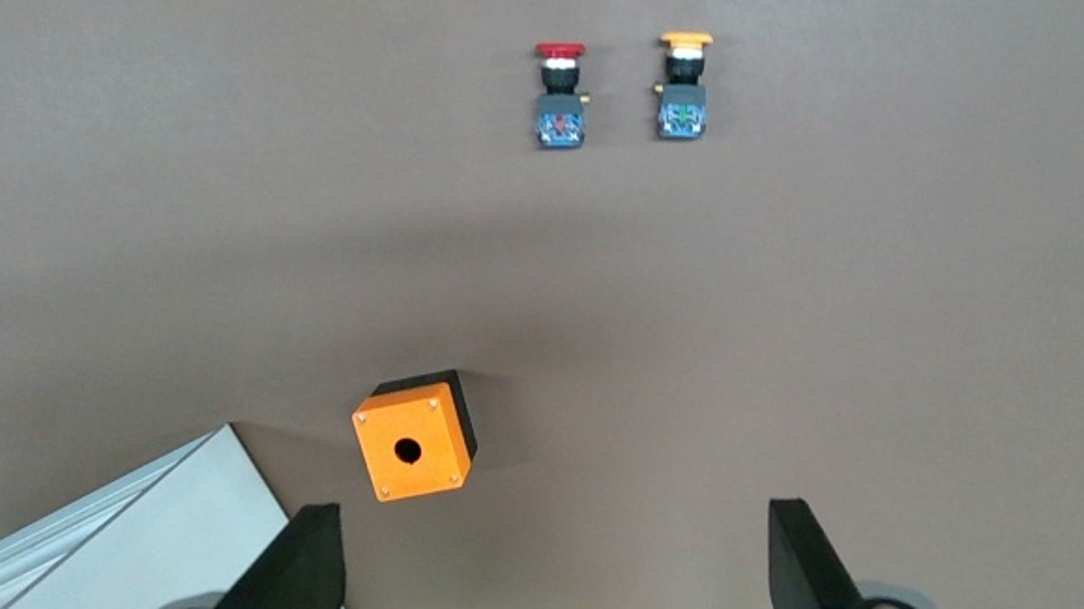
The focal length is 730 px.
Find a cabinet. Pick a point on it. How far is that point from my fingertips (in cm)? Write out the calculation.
Where the fingertips would meet: pixel (555, 514), depth ≈ 16.4 cm
Cabinet: pixel (414, 437), depth ≈ 55.9 cm
Forward = object depth − fingertip depth = 55.9 − 16.4 = 39.5 cm
Right of the fingertips ≈ -13.5 cm
Down from the fingertips ≈ 8.5 cm
Distance = √(forward² + right² + down²) = √(39.5² + (-13.5)² + 8.5²) = 42.6 cm
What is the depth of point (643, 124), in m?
0.57
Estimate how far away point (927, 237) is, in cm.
58.0
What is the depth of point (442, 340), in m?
0.61
